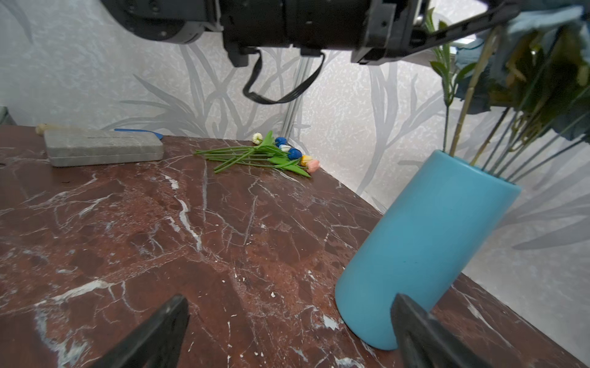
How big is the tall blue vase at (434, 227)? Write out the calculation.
Real span: about 20.7 cm
Edge pixels: (354, 332), (479, 169)
Apparent span = sqrt((479 - 354)^2 + (332 - 169)^2) = 205 px
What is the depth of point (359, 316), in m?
0.24
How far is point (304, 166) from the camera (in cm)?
66.9
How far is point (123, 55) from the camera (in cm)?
48.8
